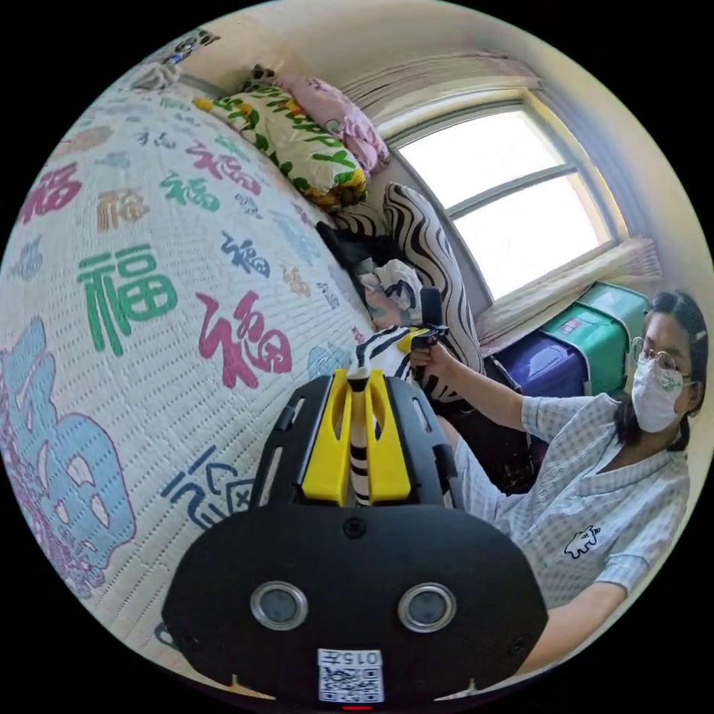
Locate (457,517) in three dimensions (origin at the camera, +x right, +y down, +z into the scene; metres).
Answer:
(0.027, 0.043, 0.046)

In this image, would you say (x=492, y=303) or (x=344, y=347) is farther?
(x=492, y=303)

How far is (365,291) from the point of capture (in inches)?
27.54

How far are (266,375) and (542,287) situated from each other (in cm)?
169.9

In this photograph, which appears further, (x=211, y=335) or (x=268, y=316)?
(x=268, y=316)

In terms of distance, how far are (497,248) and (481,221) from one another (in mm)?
256

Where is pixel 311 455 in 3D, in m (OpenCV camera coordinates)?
(-0.019, 0.034, 0.072)

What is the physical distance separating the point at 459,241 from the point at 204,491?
1680 mm

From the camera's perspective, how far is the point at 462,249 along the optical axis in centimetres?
123.3

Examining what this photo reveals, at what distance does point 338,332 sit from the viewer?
438mm

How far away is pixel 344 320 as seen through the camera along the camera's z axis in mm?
490

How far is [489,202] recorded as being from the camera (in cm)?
117.0

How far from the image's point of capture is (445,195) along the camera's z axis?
48.72 inches

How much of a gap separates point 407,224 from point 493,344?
849 millimetres

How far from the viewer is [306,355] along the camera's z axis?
0.311 metres

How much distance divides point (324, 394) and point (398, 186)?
4.068 feet

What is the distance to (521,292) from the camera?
117.7cm

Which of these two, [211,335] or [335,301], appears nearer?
[211,335]

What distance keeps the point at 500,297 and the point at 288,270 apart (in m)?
1.513

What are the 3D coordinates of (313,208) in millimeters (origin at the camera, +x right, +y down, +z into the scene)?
(-217, -703, 774)

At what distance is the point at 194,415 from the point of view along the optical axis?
0.142 meters

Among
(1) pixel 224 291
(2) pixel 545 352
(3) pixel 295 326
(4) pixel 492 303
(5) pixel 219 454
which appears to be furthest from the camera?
(4) pixel 492 303

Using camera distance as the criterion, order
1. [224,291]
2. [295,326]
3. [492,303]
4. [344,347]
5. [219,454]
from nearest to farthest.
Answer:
[219,454] < [224,291] < [295,326] < [344,347] < [492,303]
